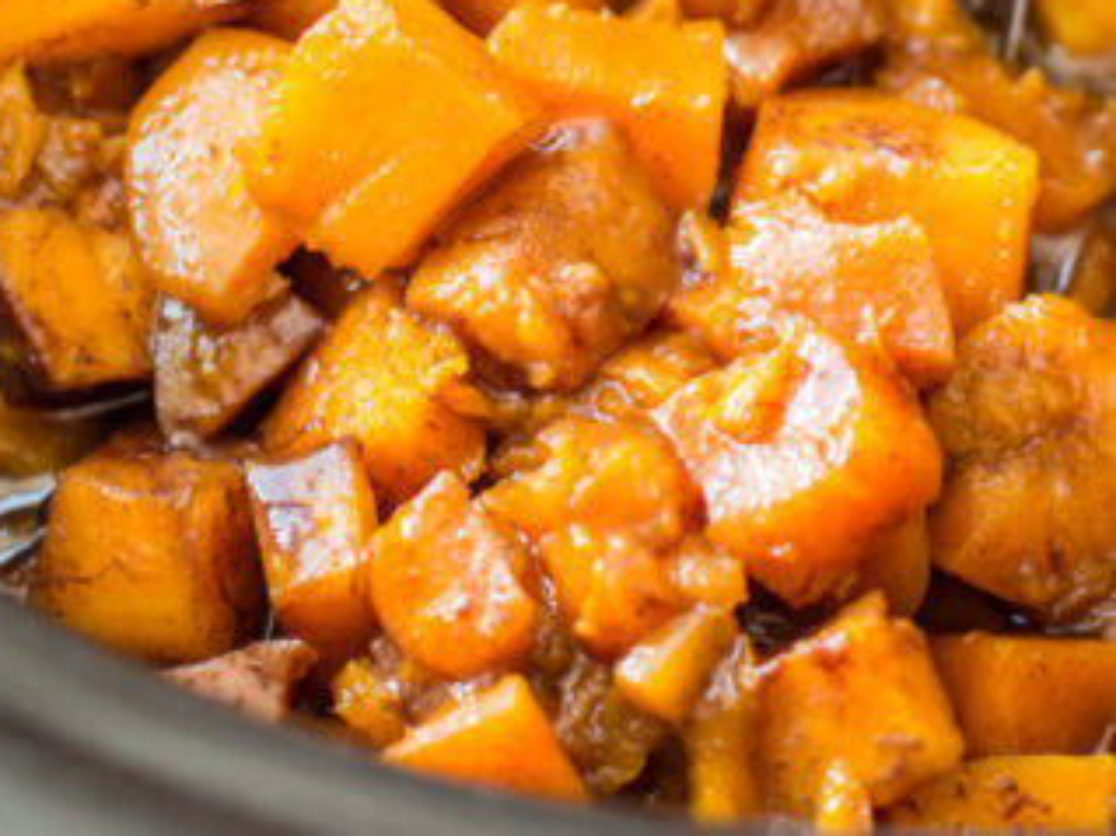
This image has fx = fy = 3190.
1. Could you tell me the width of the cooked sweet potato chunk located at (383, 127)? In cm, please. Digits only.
2.6
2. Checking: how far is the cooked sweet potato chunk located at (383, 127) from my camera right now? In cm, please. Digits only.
31.5
